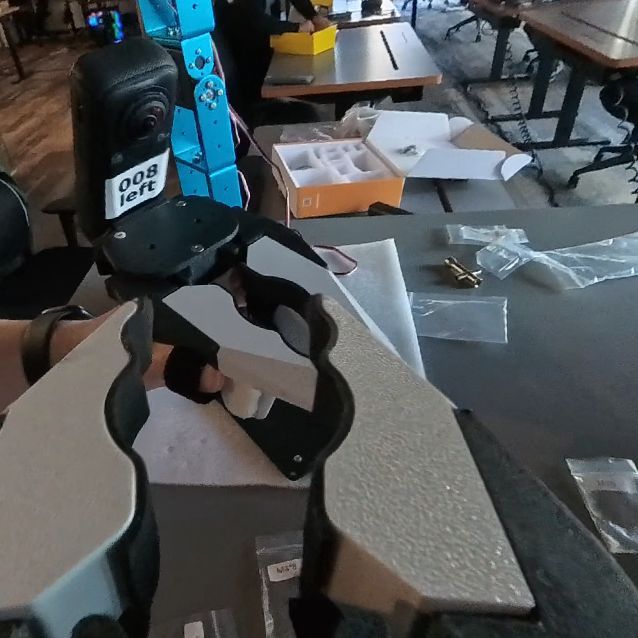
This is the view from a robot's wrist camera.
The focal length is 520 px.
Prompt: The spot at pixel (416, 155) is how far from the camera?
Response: 61.8 inches

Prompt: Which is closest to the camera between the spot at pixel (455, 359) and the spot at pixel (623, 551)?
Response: The spot at pixel (623, 551)

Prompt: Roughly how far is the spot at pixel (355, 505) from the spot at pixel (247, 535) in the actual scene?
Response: 10.3 inches

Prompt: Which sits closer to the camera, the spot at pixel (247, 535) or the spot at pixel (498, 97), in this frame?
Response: The spot at pixel (247, 535)

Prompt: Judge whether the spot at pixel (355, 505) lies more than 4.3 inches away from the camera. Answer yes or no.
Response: No

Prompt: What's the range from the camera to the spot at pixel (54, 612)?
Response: 2.2 inches

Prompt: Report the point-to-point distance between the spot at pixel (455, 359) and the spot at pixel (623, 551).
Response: 6.7 inches

